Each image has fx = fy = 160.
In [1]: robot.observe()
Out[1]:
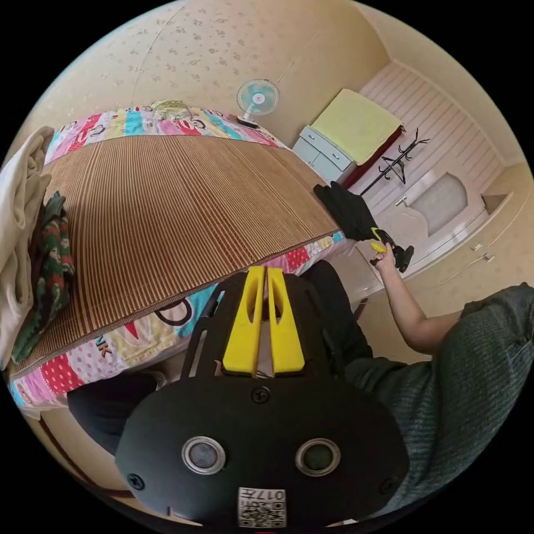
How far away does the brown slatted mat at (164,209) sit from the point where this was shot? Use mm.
375 mm.

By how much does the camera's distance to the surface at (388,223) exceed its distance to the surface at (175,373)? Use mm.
1322 mm.

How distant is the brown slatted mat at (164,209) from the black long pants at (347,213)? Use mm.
871 mm.

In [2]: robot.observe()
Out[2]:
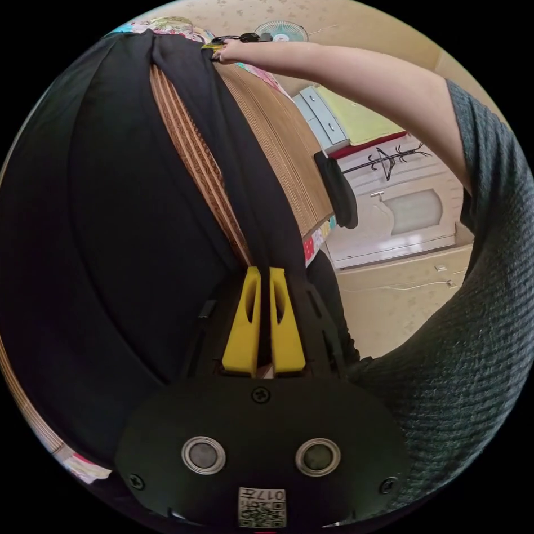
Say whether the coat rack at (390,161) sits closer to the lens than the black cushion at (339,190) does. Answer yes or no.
No.

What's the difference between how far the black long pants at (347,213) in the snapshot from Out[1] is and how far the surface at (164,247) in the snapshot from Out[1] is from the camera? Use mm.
481 mm.

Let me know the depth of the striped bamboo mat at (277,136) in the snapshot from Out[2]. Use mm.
421 mm.

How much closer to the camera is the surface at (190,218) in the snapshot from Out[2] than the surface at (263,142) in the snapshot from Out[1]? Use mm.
874 mm.

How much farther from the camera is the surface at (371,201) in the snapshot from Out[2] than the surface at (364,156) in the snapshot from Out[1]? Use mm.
419 mm.

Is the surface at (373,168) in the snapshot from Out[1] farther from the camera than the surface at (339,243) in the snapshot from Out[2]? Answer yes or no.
No.

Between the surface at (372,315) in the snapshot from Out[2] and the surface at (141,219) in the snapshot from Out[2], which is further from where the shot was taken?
The surface at (372,315) in the snapshot from Out[2].

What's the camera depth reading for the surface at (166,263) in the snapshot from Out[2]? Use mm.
133 mm.

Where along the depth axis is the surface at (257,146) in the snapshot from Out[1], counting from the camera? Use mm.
928 mm.

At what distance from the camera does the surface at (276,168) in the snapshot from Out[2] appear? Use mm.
357 mm.

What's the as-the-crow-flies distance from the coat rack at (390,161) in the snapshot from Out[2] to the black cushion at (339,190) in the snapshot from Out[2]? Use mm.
1903 mm.

